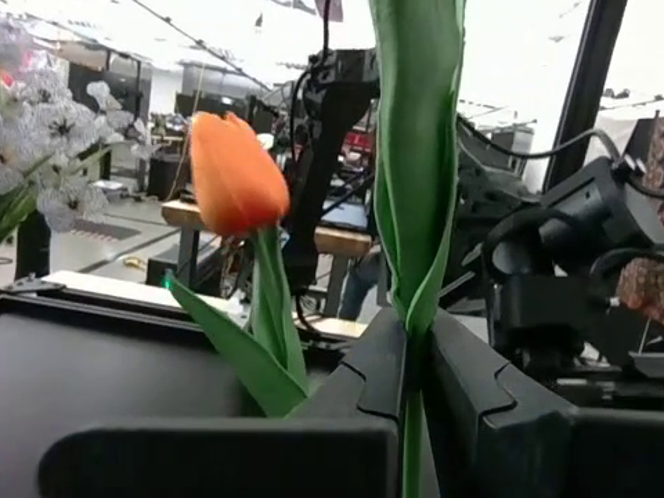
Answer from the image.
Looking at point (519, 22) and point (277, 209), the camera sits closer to point (277, 209).
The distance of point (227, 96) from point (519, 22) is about 336.9 centimetres.
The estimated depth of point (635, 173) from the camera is 29.5 centimetres.
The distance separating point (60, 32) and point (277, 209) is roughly 628.6 centimetres.
